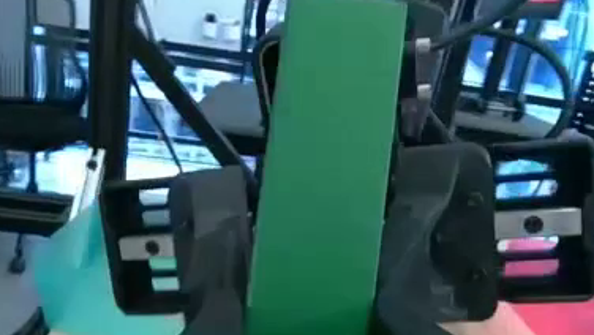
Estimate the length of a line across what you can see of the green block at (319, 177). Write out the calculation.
Real size ≈ 2.3 cm
Edges: (264, 171), (386, 186)
Size in the image = √((386 − 264)² + (186 − 171)²) = 123 px
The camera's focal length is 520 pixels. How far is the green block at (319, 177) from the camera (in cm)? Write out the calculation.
Distance = focal length × real size ÷ size in the image = 520 × 2.3 ÷ 123 = 9.7 cm
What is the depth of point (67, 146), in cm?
239.9
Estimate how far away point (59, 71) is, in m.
2.58
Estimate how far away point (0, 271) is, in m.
2.09
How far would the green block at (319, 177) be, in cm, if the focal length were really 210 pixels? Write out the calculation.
Distance = focal length × real size ÷ size in the image = 210 × 2.3 ÷ 123 = 3.9 cm
